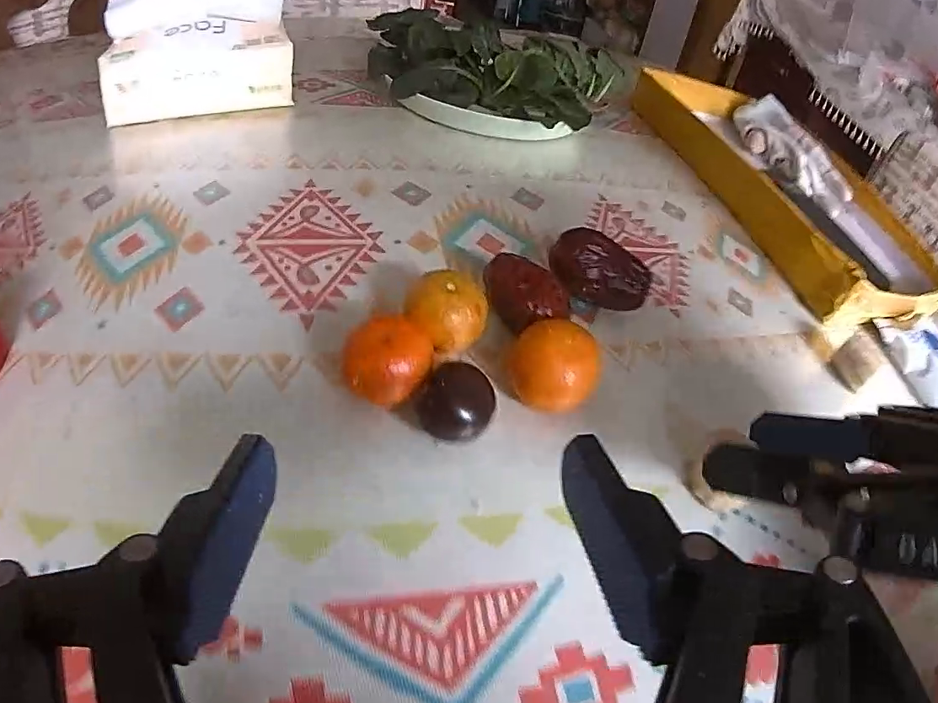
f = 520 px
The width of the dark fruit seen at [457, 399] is 2.6 cm.
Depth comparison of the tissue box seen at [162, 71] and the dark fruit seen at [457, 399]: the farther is the tissue box.
